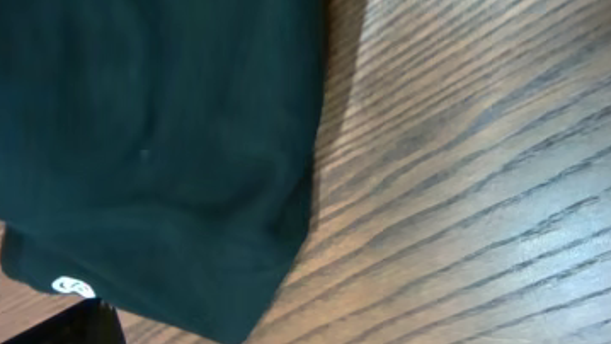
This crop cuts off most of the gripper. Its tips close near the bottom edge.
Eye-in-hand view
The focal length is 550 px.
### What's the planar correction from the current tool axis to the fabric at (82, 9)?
9.5 cm to the left and 3.3 cm up

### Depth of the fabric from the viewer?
17.5 cm

